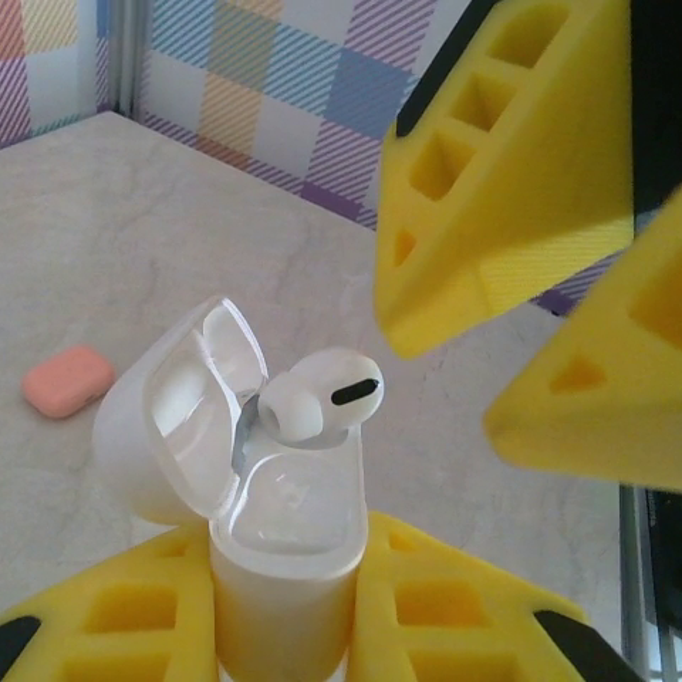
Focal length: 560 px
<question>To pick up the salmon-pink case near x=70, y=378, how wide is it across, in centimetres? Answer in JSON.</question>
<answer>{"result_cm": 6.1}</answer>
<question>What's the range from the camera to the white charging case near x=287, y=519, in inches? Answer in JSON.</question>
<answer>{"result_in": 3.0}</answer>
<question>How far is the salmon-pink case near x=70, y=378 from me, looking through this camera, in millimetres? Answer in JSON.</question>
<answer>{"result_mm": 386}</answer>
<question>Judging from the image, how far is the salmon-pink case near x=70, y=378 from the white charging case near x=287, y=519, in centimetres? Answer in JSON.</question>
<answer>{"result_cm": 34.2}</answer>
